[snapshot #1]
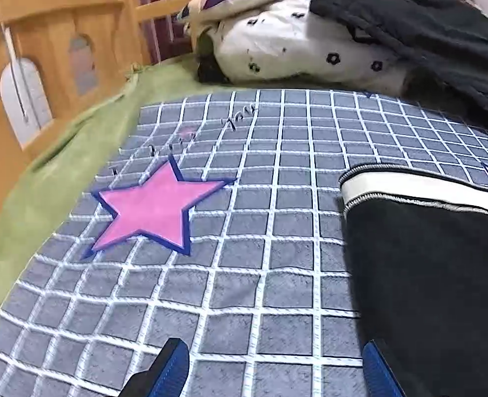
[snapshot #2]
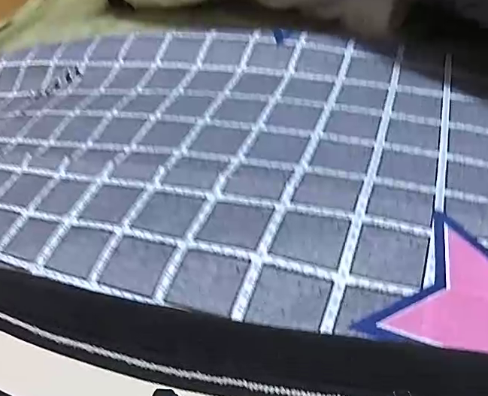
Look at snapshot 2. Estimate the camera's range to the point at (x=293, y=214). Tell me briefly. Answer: It's about 25.4 cm away.
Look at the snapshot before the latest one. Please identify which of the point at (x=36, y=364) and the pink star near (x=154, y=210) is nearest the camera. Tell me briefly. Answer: The point at (x=36, y=364) is the nearer one.
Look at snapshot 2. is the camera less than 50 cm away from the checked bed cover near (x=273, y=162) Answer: Yes
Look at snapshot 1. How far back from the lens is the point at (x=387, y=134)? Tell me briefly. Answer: Somewhere near 42.0 cm.
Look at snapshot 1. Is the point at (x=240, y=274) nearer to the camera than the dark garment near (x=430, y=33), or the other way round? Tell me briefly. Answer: I'd say the point at (x=240, y=274).
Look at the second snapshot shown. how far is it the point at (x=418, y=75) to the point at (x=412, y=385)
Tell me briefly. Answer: Roughly 28.1 cm in a straight line.
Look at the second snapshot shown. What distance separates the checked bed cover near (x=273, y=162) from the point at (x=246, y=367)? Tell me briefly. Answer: They're about 15.4 cm apart.
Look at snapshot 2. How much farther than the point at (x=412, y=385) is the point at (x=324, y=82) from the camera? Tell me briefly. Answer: 21.1 cm more distance.
